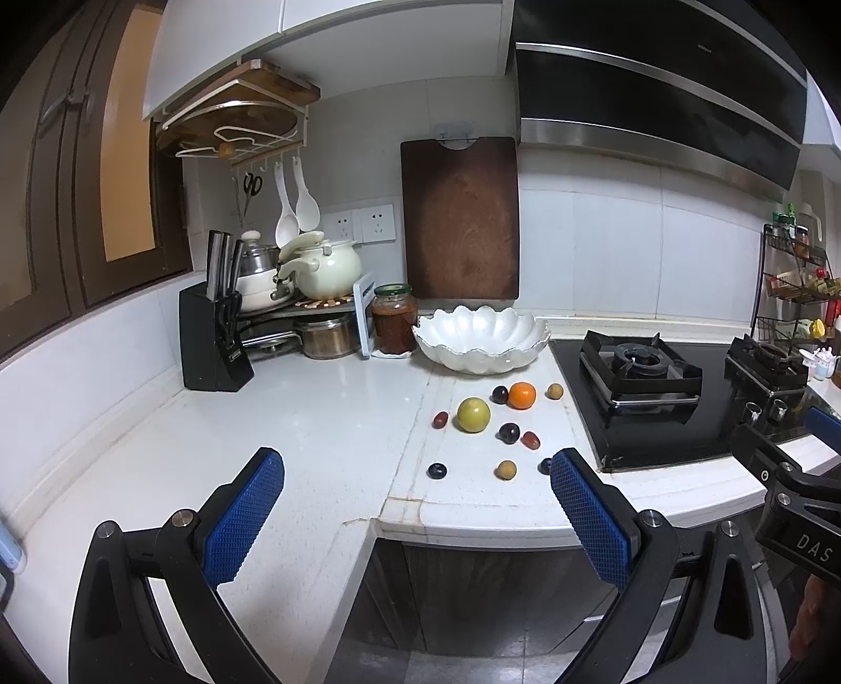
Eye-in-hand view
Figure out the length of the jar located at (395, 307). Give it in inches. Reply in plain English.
From one end to the other, the jar located at (395, 307) is roughly 6.0 in.
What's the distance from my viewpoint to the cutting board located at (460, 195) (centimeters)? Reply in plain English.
The cutting board located at (460, 195) has a depth from the camera of 66.2 cm.
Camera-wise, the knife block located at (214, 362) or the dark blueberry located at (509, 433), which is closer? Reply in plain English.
Between the knife block located at (214, 362) and the dark blueberry located at (509, 433), the one more in the foreground is the dark blueberry.
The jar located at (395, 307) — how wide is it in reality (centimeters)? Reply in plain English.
The width across the jar located at (395, 307) works out to 9.5 cm.
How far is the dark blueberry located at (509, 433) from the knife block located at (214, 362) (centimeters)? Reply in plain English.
The segment joining the dark blueberry located at (509, 433) and the knife block located at (214, 362) has a length of 57.2 cm.
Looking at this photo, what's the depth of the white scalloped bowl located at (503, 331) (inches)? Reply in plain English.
The white scalloped bowl located at (503, 331) sits 29.2 in from the camera.
